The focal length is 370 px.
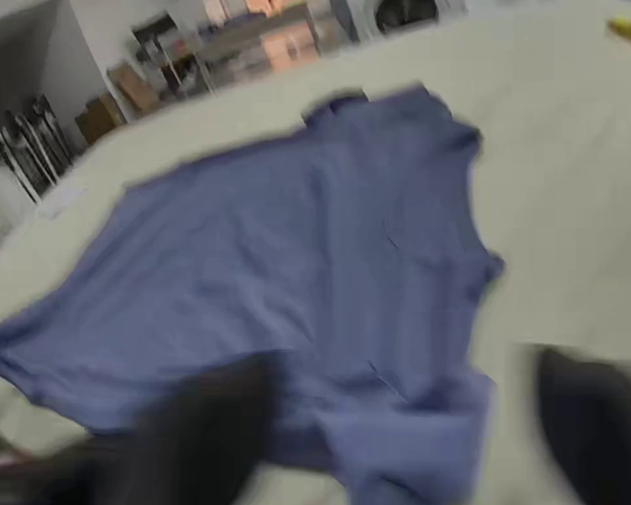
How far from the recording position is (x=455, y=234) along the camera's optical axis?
0.309 metres

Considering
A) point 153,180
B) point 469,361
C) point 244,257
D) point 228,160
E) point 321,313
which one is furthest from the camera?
point 153,180

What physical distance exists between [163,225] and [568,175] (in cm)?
54.4

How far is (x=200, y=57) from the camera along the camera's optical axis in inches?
75.71

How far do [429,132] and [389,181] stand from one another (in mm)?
101

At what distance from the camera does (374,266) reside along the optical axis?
32.6 cm

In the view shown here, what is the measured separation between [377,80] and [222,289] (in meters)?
0.518

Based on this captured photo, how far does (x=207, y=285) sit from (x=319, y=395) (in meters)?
0.200

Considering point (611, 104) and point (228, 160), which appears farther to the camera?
point (228, 160)

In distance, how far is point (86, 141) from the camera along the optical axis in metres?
5.330

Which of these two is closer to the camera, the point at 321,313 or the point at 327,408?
the point at 327,408

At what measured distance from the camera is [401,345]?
26.1 centimetres

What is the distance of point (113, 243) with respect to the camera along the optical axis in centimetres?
58.7

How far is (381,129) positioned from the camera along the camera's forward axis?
48.7 cm

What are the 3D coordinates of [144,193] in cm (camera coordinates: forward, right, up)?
(68.9, -34.1, 10.2)

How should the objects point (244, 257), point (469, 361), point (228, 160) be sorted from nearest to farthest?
point (469, 361) < point (244, 257) < point (228, 160)

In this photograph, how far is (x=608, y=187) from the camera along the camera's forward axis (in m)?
0.262

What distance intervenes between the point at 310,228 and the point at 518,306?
0.230 m

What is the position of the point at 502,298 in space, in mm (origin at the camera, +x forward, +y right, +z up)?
(250, 135, -38)

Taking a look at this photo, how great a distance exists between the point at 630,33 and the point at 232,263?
0.790 metres

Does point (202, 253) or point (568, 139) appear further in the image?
point (202, 253)

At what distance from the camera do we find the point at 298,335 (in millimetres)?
309

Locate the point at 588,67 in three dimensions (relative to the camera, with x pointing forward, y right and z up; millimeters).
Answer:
(415, 417, 282)
